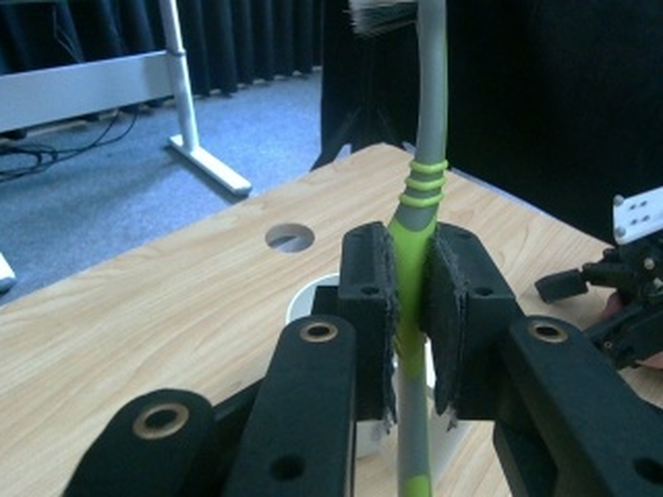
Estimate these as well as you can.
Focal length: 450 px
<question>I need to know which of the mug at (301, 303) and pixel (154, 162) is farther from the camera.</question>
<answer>pixel (154, 162)</answer>
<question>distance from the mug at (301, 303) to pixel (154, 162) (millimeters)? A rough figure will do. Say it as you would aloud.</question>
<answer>one thousand seven hundred twenty-three millimetres</answer>
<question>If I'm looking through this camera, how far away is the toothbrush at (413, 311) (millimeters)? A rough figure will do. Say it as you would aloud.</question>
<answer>one hundred five millimetres</answer>
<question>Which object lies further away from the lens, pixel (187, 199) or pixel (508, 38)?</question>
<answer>pixel (187, 199)</answer>
